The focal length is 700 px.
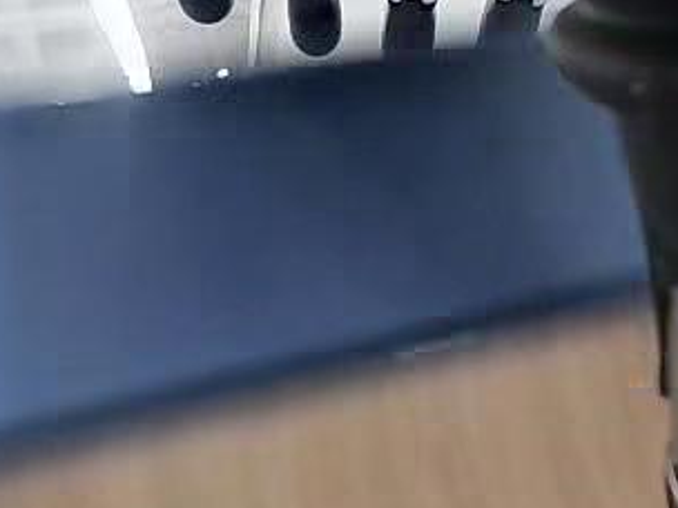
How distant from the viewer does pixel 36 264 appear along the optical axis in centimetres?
11.3

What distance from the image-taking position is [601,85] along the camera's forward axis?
6.5 centimetres

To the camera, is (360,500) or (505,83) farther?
(360,500)

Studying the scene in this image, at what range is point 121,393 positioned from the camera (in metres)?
0.110

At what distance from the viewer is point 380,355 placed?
0.115 meters

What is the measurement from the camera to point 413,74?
0.407ft

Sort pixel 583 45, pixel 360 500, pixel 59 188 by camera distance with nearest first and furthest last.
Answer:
pixel 583 45 < pixel 59 188 < pixel 360 500

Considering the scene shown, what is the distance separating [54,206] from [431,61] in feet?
0.229

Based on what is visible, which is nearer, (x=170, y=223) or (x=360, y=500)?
(x=170, y=223)

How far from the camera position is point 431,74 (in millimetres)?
124

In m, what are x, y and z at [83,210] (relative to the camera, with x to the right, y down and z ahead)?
(-0.042, -0.007, 0.115)

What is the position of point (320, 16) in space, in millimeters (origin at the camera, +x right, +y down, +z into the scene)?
(-5, -60, 173)

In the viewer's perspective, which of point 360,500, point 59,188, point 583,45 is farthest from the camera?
point 360,500

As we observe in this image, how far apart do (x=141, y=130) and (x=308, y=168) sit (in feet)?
0.095

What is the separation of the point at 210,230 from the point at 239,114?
0.069 ft

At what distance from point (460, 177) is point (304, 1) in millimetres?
71

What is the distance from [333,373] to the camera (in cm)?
11.4

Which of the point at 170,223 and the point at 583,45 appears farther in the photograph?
the point at 170,223

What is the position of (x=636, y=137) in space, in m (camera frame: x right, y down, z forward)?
(0.028, -0.011, 0.064)

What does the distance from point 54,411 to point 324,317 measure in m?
0.043

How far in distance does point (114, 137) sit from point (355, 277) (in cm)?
4.7

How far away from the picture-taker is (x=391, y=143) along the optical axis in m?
0.122

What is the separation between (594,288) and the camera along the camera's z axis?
12.0cm
